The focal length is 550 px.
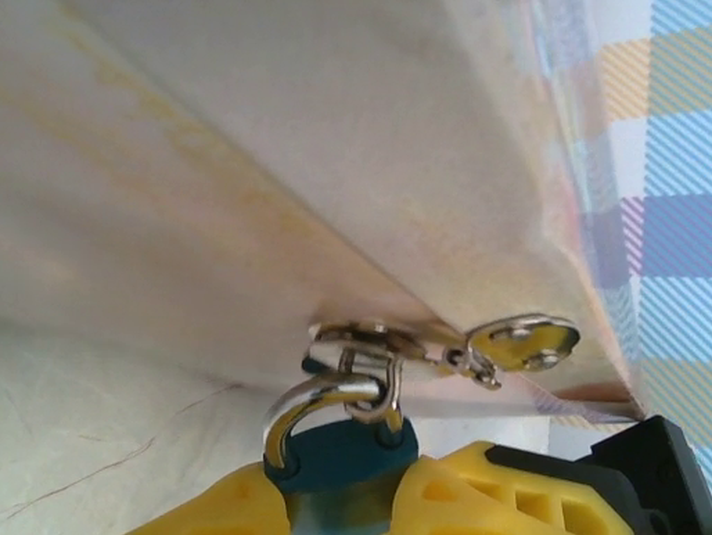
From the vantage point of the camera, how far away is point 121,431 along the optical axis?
0.136 meters

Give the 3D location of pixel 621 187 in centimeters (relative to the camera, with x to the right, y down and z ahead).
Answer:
(29.6, -8.9, 61.9)

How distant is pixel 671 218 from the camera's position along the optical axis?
1.945ft

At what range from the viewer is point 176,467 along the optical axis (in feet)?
0.497

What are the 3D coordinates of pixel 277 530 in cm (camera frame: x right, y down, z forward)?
(-1.0, 3.4, 6.8)

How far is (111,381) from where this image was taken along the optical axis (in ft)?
0.439

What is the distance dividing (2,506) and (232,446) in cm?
7.0

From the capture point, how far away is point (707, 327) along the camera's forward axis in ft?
1.869

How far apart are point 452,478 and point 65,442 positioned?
9.3 cm

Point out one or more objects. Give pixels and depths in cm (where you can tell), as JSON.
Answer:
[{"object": "hasp", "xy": [374, 340]}, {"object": "padlock", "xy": [349, 465], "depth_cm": 8.2}]

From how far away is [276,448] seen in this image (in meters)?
0.082

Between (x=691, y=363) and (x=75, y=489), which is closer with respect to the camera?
(x=75, y=489)

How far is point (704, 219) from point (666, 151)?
0.272 feet

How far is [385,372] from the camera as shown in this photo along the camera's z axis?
0.081 meters

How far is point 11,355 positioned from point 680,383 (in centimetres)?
63.4

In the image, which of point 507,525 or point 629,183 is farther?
point 629,183

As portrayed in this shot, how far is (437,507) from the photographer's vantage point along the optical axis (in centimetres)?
7.4

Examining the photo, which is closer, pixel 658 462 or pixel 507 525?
pixel 507 525
